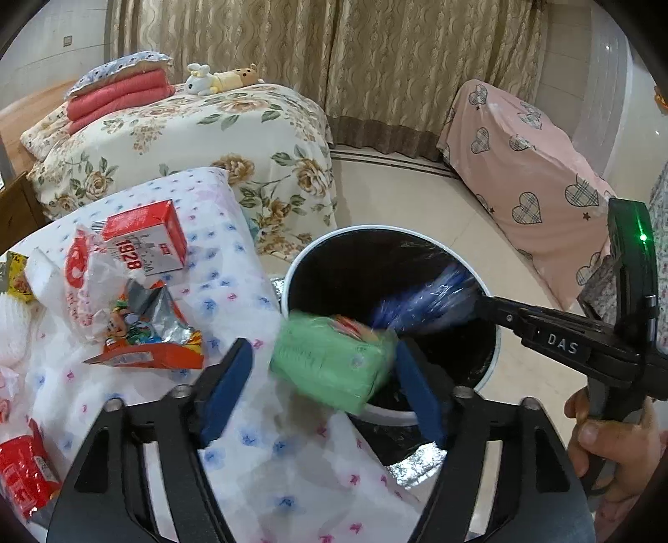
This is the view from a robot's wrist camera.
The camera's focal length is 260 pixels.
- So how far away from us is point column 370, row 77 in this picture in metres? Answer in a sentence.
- The distance between the lens and point column 370, row 77 is 1.4 m.
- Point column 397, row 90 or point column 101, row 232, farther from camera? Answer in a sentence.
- For point column 397, row 90 versus point column 101, row 232, the deeper object is point column 397, row 90.
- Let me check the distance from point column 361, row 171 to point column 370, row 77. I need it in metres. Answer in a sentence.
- The direct distance between point column 361, row 171 and point column 370, row 77 works out to 0.8 m.
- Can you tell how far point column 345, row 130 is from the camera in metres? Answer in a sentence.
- The depth of point column 345, row 130 is 1.7 m.
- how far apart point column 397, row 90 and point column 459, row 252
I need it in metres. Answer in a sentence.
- Measured point to point, point column 397, row 90 and point column 459, row 252 are 1.3 m apart.
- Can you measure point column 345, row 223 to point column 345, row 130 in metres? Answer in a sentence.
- distance from point column 345, row 223 to point column 345, row 130 is roughly 1.1 m
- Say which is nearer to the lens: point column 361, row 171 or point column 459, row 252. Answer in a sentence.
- Comparing point column 361, row 171 and point column 459, row 252, the smaller distance from the camera belongs to point column 459, row 252.
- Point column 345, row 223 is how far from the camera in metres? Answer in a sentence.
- From the lens, point column 345, row 223 is about 1.1 m away.
